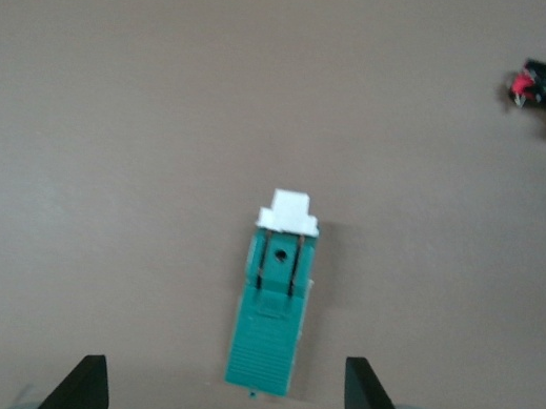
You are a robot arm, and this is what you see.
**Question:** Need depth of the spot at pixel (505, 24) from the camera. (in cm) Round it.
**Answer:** It's roughly 35 cm from the lens.

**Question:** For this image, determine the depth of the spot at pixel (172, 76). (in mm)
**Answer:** 357 mm.

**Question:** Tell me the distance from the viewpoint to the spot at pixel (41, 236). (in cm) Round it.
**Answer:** It's 33 cm away.

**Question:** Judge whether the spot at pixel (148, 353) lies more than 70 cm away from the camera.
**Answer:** no

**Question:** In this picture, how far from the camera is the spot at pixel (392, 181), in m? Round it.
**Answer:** Maybe 0.32 m.

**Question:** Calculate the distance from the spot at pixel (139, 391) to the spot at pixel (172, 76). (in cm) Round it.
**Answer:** 26 cm

